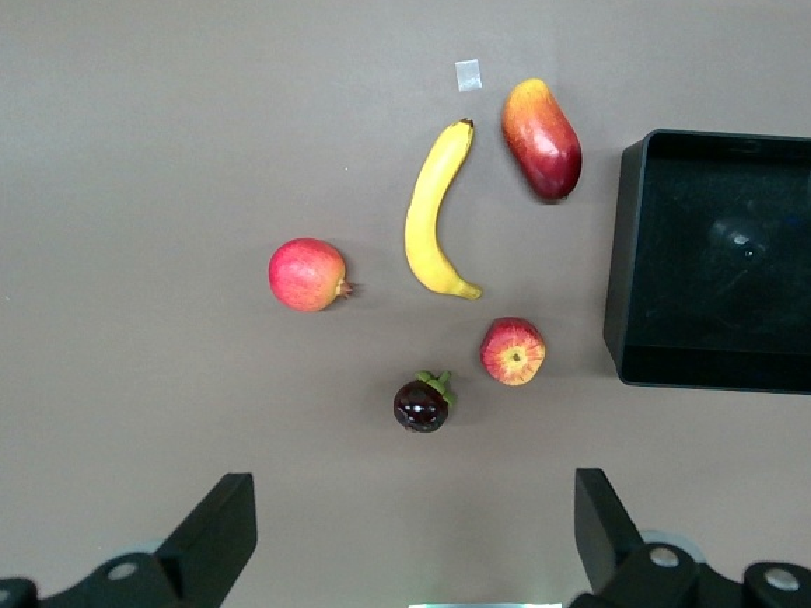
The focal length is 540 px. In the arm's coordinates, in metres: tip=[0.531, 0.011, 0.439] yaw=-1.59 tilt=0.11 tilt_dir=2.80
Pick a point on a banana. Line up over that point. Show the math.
Banana: pixel (434, 271)
Spot straight below the gripper: (457, 255)
Gap right in the picture ≈ -0.024 m
Gap up in the picture ≈ -0.012 m
Picture right, in the arm's axes = (cos(yaw), sin(yaw)) = (cos(-1.59), sin(-1.59)) = (-0.019, -1.000)
Picture up, in the arm's axes = (-sin(yaw), cos(yaw)) = (1.000, -0.019)
Move = gap right · picture right + gap up · picture up = -0.024 · (-0.019, -1.000) + (-0.012) · (1.000, -0.019) = (-0.012, 0.024) m
Goal = tip + move = (0.531, 0.011) + (-0.012, 0.024) = (0.519, 0.035) m
Distance to move = √((-0.012)² + 0.024²) = 0.027 m
Already lined up (within 0.02 m)? 0.027 ≥ 0.02, so no
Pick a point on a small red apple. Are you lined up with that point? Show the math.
Small red apple: pixel (511, 352)
Spot straight below the gripper: (457, 255)
Gap right in the picture ≈ 0.055 m
Gap up in the picture ≈ -0.093 m
Picture right, in the arm's axes = (cos(yaw), sin(yaw)) = (cos(-1.59), sin(-1.59)) = (-0.019, -1.000)
Picture up, in the arm's axes = (-sin(yaw), cos(yaw)) = (1.000, -0.019)
Move = gap right · picture right + gap up · picture up = 0.055 · (-0.019, -1.000) + (-0.093) · (1.000, -0.019) = (-0.094, -0.053) m
Goal = tip + move = (0.531, 0.011) + (-0.094, -0.053) = (0.437, -0.042) m
Distance to move = √((-0.094)² + (-0.053)²) = 0.108 m
Lined up (within 0.02 m)? 0.108 ≥ 0.02, so no
